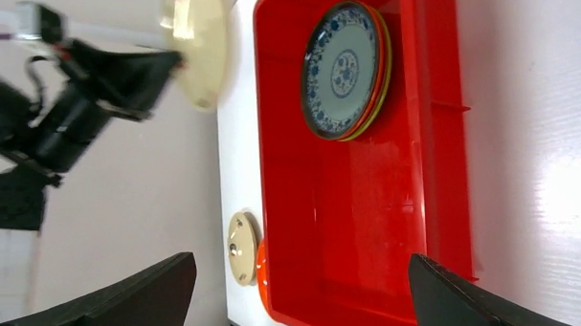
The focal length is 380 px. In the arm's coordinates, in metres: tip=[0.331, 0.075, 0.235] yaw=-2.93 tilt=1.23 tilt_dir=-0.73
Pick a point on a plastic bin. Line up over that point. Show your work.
Plastic bin: pixel (356, 206)
Where the gripper would land: (572, 242)
Gap right in the image ≈ -0.238 m
Gap up in the image ≈ 0.029 m
Image right, in the arm's axes = (cos(yaw), sin(yaw)) = (cos(-2.93), sin(-2.93)) = (-0.978, -0.210)
Image up, in the arm's axes = (-sin(yaw), cos(yaw)) = (0.210, -0.978)
Move = gap right * image right + gap up * image up = -0.238 * (-0.978, -0.210) + 0.029 * (0.210, -0.978) = (0.239, 0.022) m
Goal = tip + move = (0.331, 0.075) + (0.239, 0.022) = (0.570, 0.097) m
Distance to move = sqrt(0.239^2 + 0.022^2) = 0.240 m
Lined up before moving (within 0.02 m)? 0.240 >= 0.02, so no
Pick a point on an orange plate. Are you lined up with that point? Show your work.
Orange plate: pixel (375, 15)
Where the gripper would land: (572, 242)
Gap right in the image ≈ -0.159 m
Gap up in the image ≈ 0.217 m
Image right, in the arm's axes = (cos(yaw), sin(yaw)) = (cos(-2.93), sin(-2.93)) = (-0.978, -0.210)
Image up, in the arm's axes = (-sin(yaw), cos(yaw)) = (0.210, -0.978)
Move = gap right * image right + gap up * image up = -0.159 * (-0.978, -0.210) + 0.217 * (0.210, -0.978) = (0.201, -0.179) m
Goal = tip + move = (0.331, 0.075) + (0.201, -0.179) = (0.532, -0.104) m
Distance to move = sqrt(0.201^2 + (-0.179)^2) = 0.269 m
Lined up (within 0.02 m)? 0.269 >= 0.02, so no
